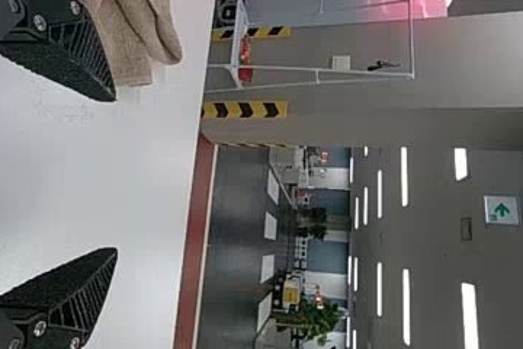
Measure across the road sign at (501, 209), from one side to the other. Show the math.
True size: about 22.1 cm
Edge pixels: (501, 197), (501, 223)
Apparent size = 223 - 197 = 26 px
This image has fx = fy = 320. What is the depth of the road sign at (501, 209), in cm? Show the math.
Distance = focal length * true size / apparent size = 320 * 22.1 / 26 = 272.0 cm
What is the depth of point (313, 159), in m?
12.999
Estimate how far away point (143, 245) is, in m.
0.431
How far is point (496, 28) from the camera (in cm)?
205.9
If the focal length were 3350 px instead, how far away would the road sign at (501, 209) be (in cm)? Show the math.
Distance = focal length * true size / apparent size = 3350 * 22.1 / 26 = 2847.5 cm
